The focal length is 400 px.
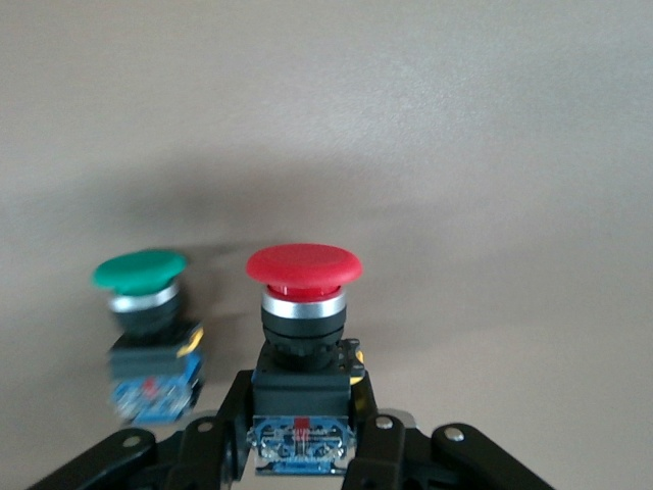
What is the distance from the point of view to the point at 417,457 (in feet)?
0.350

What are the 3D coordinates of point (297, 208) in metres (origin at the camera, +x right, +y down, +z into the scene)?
(-0.016, -0.019, 0.198)

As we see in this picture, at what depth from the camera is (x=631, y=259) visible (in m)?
0.214

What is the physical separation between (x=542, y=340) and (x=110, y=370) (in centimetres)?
22.7

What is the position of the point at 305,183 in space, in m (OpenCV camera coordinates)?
(-0.012, -0.031, 0.195)

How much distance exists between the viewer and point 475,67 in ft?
0.612

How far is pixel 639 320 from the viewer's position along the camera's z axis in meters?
0.223

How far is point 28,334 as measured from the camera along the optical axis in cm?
20.6

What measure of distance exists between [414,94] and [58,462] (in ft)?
0.922

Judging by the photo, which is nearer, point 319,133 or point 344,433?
point 344,433

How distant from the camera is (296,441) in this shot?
0.137 m

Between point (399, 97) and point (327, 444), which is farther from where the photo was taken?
point (399, 97)

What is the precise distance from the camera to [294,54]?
0.181 meters

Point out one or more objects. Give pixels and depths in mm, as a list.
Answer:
- green button (143, 327): 182 mm
- red button (303, 306): 129 mm

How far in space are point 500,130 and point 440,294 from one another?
89 mm

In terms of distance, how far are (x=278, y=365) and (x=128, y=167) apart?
0.123 meters

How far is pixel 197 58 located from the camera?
0.179 metres

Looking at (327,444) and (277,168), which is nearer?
(327,444)
